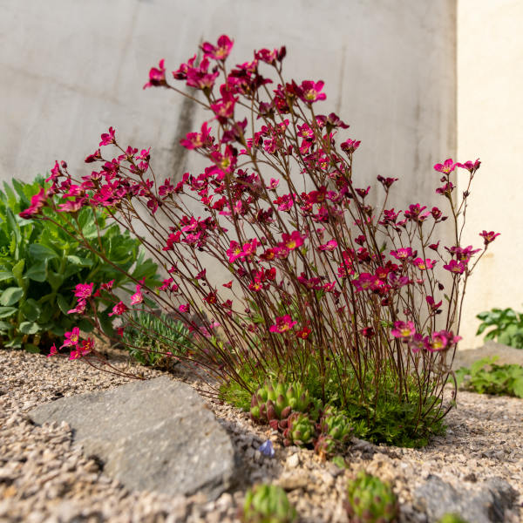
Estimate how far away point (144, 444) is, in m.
0.43
